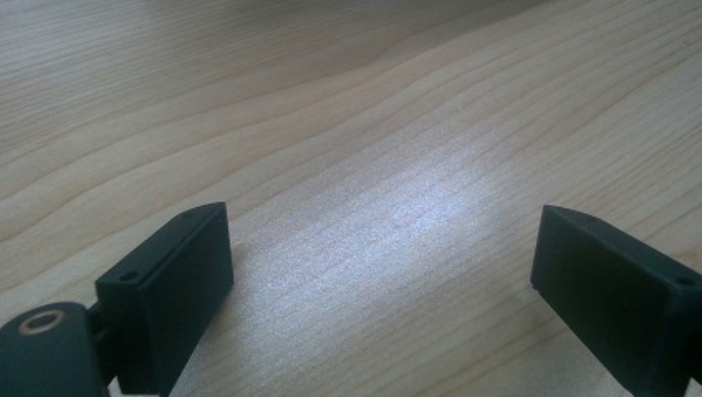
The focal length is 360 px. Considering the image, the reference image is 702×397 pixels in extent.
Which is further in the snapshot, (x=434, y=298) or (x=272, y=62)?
(x=272, y=62)

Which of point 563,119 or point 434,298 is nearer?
point 434,298

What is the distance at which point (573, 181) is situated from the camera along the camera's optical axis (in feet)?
0.47

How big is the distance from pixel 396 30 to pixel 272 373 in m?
0.17

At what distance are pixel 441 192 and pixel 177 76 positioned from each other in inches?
5.11

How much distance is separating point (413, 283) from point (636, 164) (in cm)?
11.2

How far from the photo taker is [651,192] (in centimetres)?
14.3

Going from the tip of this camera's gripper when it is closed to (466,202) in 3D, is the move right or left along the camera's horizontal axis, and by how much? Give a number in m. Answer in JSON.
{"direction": "right", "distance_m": 0.034}

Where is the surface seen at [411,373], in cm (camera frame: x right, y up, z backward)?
(1.8, -5.1, -10.6)

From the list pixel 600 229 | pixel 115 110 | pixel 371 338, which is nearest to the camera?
pixel 600 229

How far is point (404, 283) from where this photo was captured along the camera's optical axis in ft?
0.39

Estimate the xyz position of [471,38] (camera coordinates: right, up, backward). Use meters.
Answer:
(0.063, 0.084, -0.186)

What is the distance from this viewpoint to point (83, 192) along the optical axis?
5.21 inches

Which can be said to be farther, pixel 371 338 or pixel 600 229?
pixel 371 338

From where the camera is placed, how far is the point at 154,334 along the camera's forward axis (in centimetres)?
6.2

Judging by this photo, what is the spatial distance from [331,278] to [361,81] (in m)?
0.10

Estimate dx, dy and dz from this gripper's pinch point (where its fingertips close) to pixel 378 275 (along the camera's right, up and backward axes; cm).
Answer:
(0.0, -1.8, -0.7)

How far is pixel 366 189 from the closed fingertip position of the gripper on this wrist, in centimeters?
2.8

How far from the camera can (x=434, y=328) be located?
0.369ft

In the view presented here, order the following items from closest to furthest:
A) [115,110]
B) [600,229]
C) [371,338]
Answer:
[600,229], [371,338], [115,110]

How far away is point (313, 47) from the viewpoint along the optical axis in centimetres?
17.9

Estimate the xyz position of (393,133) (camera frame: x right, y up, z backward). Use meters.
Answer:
(0.018, 0.028, -0.153)

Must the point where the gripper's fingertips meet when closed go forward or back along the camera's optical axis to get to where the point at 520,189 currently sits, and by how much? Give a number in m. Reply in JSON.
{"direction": "forward", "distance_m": 0.028}

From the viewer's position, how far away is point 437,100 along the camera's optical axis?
0.16 m

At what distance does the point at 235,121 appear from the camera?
0.503 feet

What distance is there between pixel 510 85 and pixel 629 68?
6.5 centimetres
